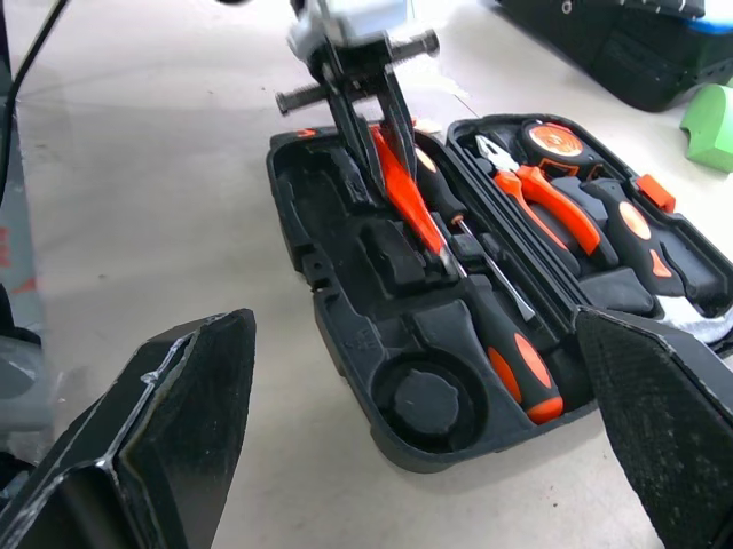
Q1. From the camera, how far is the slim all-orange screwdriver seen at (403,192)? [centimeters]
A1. 29.7 cm

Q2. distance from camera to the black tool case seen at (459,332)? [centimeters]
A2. 24.5 cm

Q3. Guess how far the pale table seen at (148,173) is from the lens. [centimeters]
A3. 32.3 cm

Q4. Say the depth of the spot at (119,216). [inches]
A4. 11.6 in

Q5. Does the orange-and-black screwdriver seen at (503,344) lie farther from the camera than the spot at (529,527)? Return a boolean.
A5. true

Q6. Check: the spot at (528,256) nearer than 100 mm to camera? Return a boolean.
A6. false

